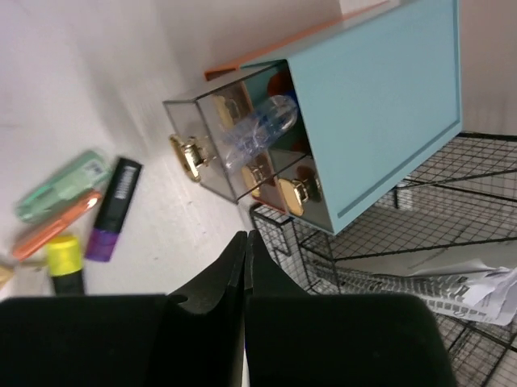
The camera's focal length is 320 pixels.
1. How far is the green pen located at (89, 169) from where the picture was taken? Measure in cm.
28.7 cm.
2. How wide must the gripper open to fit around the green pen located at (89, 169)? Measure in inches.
1.1 in.
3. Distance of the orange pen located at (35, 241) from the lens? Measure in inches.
10.6 in.
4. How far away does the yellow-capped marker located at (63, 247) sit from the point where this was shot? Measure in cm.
28.9 cm.
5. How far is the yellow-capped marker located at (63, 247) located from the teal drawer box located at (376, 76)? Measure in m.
0.320 m.
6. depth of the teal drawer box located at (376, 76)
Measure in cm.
27.8 cm.
